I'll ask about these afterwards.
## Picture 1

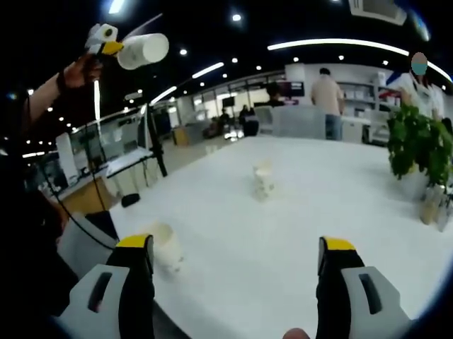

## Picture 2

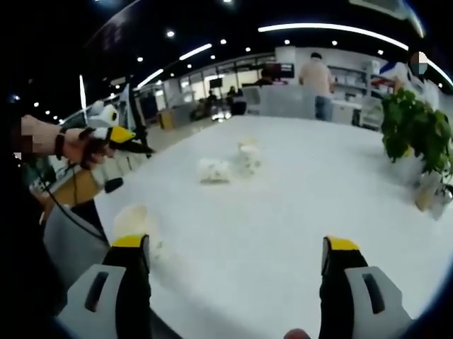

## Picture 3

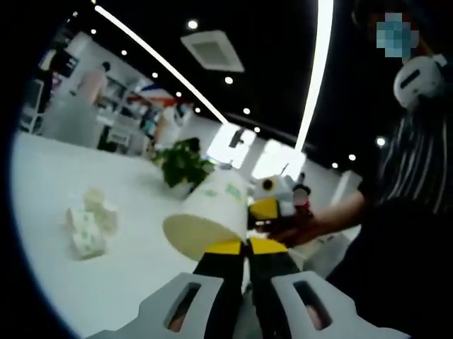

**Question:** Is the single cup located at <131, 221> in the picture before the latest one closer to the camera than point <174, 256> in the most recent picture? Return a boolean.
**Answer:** True

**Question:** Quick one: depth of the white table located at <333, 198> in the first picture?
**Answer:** 37.0 cm

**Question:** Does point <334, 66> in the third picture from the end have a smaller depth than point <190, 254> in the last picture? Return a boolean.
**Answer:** False

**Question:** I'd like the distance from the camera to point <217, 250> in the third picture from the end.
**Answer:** 28.8 cm

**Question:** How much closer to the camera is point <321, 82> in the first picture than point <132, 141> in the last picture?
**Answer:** 37.8 cm

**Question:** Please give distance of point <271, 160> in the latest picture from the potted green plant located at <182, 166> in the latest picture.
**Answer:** 481.6 cm

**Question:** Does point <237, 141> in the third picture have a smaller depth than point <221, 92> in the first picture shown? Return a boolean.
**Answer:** True

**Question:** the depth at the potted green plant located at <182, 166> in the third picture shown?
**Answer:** 72.9 cm

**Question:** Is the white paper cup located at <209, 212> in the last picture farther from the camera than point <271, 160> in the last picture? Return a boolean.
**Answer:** False

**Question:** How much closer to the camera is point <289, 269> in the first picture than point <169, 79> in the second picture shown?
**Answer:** 445.8 cm

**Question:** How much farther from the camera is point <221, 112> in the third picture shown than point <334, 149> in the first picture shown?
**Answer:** 428.8 cm

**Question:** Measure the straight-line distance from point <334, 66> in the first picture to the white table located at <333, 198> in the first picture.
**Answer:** 524.5 cm

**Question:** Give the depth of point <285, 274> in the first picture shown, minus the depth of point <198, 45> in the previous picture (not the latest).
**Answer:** -305.3 cm

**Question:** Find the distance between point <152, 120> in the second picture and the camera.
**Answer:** 504.2 cm

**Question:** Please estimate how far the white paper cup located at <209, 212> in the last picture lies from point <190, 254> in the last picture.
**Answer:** 4.7 cm

